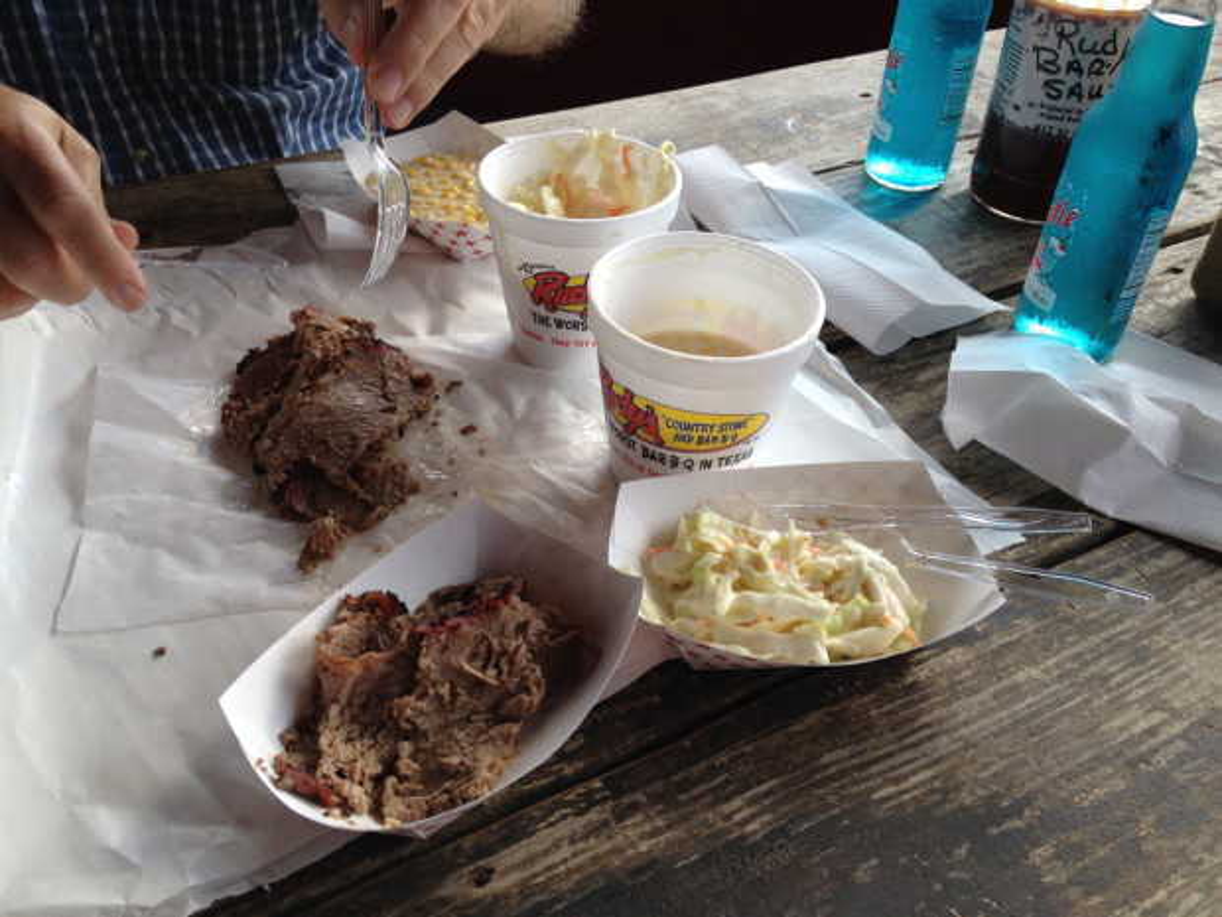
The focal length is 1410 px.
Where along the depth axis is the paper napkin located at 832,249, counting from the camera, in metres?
About 0.665m.
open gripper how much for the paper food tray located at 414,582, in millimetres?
About 87mm.
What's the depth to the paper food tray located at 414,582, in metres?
About 0.476m.
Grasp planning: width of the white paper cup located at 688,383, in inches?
About 3.7in.
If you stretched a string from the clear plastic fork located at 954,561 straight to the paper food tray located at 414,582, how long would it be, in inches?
About 7.1in.
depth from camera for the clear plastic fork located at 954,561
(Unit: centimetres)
About 47.5cm.
